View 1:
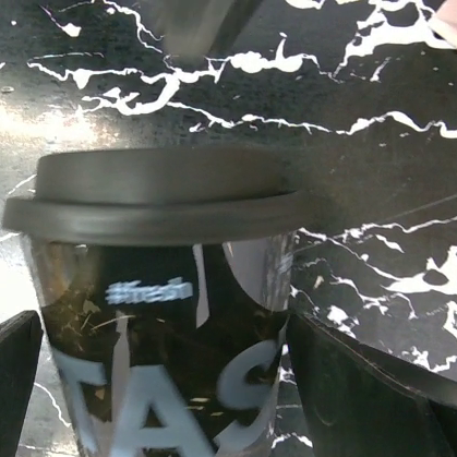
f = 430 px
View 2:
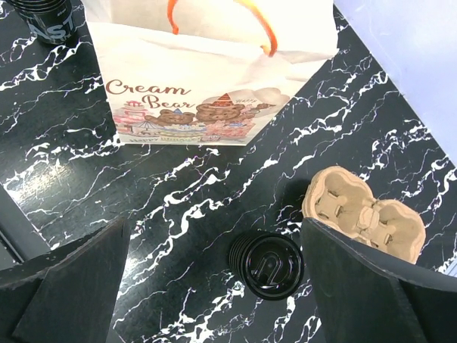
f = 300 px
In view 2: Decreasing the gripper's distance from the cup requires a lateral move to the left.
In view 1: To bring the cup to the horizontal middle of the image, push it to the right.
